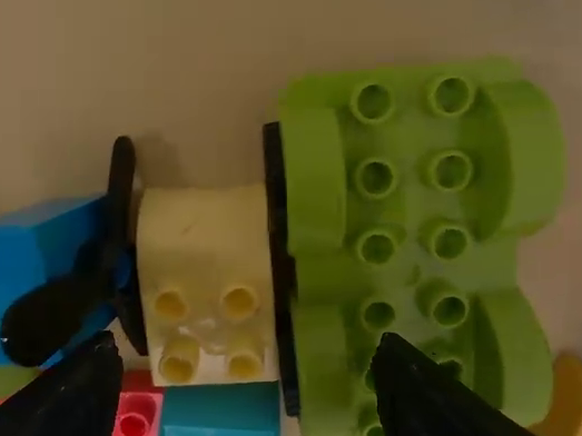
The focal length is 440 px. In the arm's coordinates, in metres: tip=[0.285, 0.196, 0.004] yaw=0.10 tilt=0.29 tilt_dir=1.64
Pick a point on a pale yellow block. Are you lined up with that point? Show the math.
Pale yellow block: pixel (203, 239)
Spot straight below the gripper: (245, 342)
Gap right in the image ≈ -0.010 m
Gap up in the image ≈ 0.025 m
Image right, in the arm's axes = (cos(yaw), sin(yaw)) = (cos(0.10), sin(0.10)) = (0.995, 0.100)
Image up, in the arm's axes = (-sin(yaw), cos(yaw)) = (-0.100, 0.995)
Move = gap right × image right + gap up × image up = -0.010 × (0.995, 0.100) + 0.025 × (-0.100, 0.995) = (-0.012, 0.024) m
New position = tip + move = (0.285, 0.196) + (-0.012, 0.024) = (0.273, 0.220) m
Length of the move = √((-0.012)² + 0.024²) = 0.027 m
Lined up (within 0.02 m)? 0.027 ≥ 0.02, so no
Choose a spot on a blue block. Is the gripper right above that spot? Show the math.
Blue block: pixel (213, 423)
Spot straight below the gripper: (245, 342)
Gap right in the image ≈ -0.009 m
Gap up in the image ≈ -0.026 m
Image right, in the arm's axes = (cos(yaw), sin(yaw)) = (cos(0.10), sin(0.10)) = (0.995, 0.100)
Image up, in the arm's axes = (-sin(yaw), cos(yaw)) = (-0.100, 0.995)
Move = gap right × image right + gap up × image up = -0.009 × (0.995, 0.100) + (-0.026) × (-0.100, 0.995) = (-0.006, -0.027) m
New position = tip + move = (0.285, 0.196) + (-0.006, -0.027) = (0.279, 0.169) m
Length of the move = √((-0.006)² + (-0.027)²) = 0.028 m
Lined up (within 0.02 m)? 0.028 ≥ 0.02, so no
